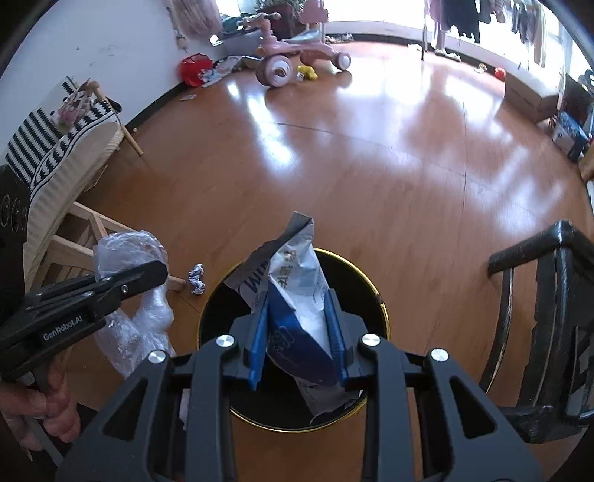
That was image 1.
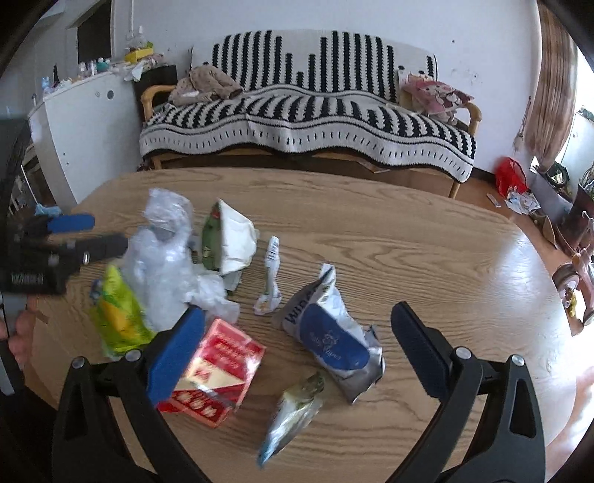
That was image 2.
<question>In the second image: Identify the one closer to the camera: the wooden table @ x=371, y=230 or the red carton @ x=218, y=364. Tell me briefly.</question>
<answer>the red carton</answer>
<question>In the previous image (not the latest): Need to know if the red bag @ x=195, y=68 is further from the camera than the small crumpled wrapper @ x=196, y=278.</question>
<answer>yes</answer>
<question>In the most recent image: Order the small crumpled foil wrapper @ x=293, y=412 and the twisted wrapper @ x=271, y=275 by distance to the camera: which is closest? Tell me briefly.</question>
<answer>The small crumpled foil wrapper is closer to the camera.</answer>
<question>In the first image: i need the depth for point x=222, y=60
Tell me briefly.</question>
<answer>67.7 inches or so.</answer>
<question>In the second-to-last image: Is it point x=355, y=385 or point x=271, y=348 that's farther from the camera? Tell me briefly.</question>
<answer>That would be point x=271, y=348.</answer>
